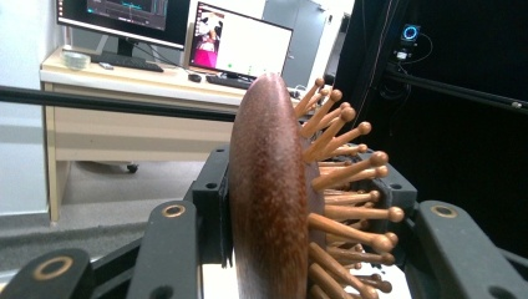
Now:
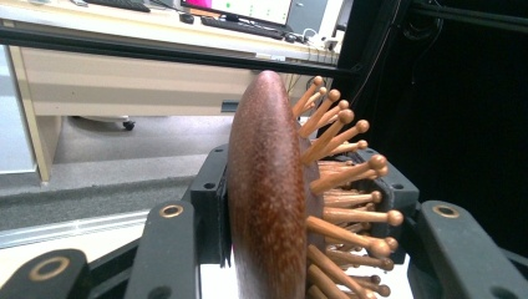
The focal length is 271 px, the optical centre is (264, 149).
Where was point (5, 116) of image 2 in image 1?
[31, 161]
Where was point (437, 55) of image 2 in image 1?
[409, 112]
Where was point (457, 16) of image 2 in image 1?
[421, 84]
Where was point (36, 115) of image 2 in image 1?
[56, 160]
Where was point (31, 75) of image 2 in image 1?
[59, 126]
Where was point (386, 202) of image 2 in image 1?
on the gripper
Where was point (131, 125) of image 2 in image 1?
[135, 168]
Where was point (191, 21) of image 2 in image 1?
[198, 80]
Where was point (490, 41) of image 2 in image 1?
[448, 104]
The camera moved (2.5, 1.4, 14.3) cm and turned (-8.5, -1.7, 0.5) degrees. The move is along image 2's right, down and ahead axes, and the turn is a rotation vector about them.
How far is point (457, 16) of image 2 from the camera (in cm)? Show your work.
In image 1: (421, 84)
Lens distortion: small
Corrected for the turn = (421, 84) rotated by (8.5, 1.7, -0.5) degrees = (439, 36)
Disparity in y = 36 - 16 = 20 px
Pixels from centre = 36 - 149 = -113 px
Depth = (focal length * move down - pixels from centre * move ahead) / disparity = (271 * 1.4 - (-113) * 14.3) / 20 = (379.4 - (-1615.9)) / 20 = 1995.3 / 20 = 99.8 cm
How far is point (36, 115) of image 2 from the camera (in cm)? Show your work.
In image 1: (56, 160)
Lens distortion: small
Corrected for the turn = (56, 160) rotated by (8.5, 1.7, -0.5) degrees = (68, 122)
Disparity in x = 68 - 36 = 32 px
Pixels from centre = 68 - 264 = -196 px
Depth = (focal length * move right - pixels from centre * move ahead) / disparity = (271 * 2.5 - (-196) * 14.3) / 32 = (677.5 - (-2802.8)) / 32 = 3480.3 / 32 = 108.8 cm
